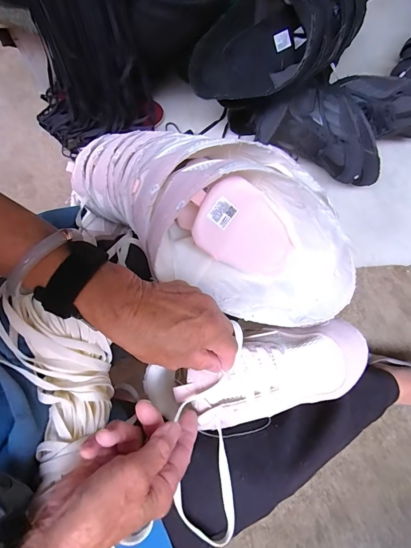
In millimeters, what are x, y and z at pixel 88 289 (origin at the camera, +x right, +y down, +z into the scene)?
(-83, 11, 227)

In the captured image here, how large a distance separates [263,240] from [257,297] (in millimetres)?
59

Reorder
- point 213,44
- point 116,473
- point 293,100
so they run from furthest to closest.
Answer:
1. point 293,100
2. point 213,44
3. point 116,473

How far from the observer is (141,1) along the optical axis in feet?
1.598

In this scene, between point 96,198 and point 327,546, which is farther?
point 327,546

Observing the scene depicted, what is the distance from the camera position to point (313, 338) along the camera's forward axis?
32.3 centimetres

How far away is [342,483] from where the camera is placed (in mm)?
655

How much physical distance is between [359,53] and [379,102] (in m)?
0.261

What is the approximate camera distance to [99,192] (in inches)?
16.91

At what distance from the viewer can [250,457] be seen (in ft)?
1.087

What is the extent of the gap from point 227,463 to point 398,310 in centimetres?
56.9

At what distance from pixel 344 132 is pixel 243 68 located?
9.02 inches

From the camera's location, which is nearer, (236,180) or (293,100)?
(236,180)

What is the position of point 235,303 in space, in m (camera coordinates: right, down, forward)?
(0.031, 0.031, 0.338)

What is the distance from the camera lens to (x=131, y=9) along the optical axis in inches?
19.50

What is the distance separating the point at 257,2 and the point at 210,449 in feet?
2.158

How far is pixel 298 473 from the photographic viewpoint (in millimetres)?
352

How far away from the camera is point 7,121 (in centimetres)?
77.2

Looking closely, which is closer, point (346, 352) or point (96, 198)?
point (346, 352)

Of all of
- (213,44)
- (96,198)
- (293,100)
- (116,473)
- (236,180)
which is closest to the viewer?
(116,473)

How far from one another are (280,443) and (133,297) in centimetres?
24.3

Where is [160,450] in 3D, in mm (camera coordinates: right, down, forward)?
(-36, 139, 259)

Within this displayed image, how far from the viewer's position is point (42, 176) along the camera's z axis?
2.421 ft
